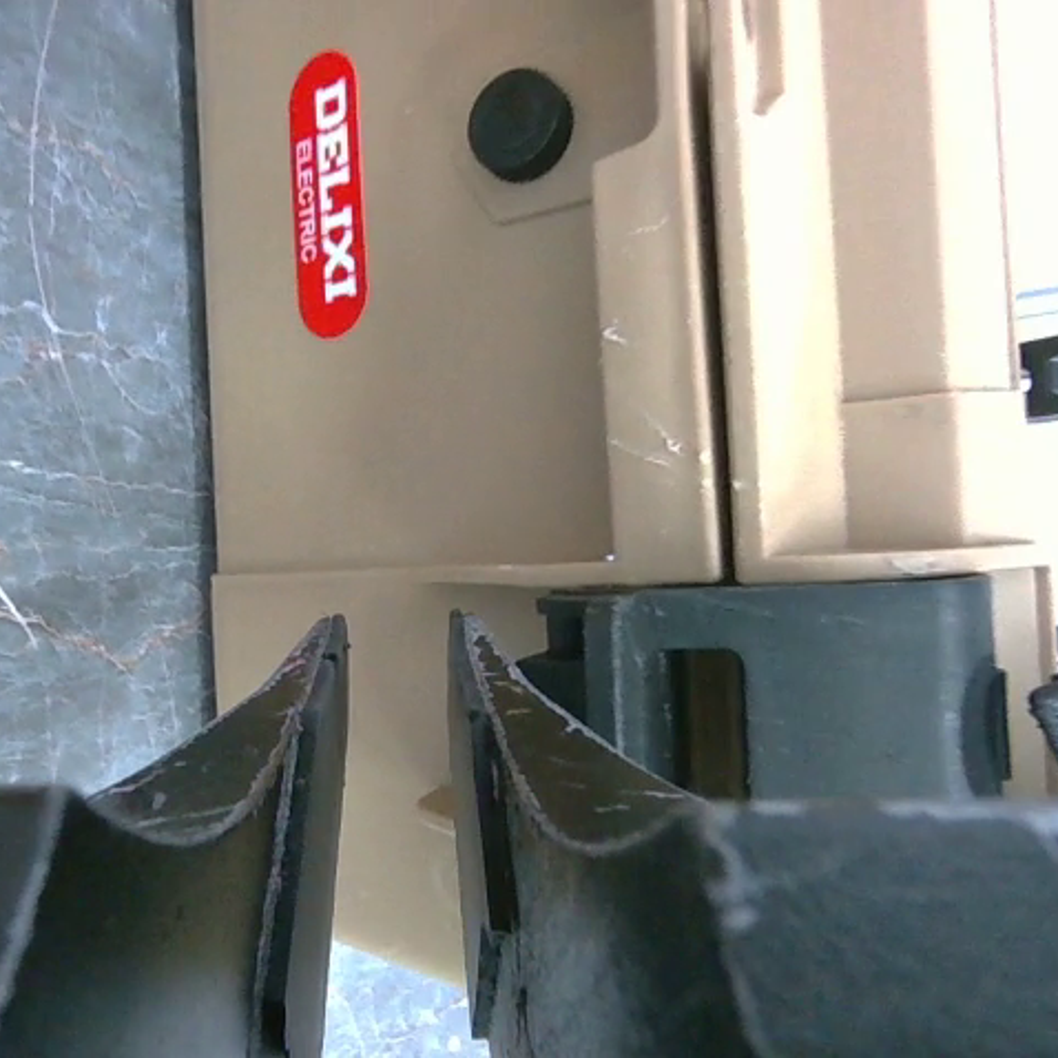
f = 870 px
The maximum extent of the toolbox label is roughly 7.8 cm.
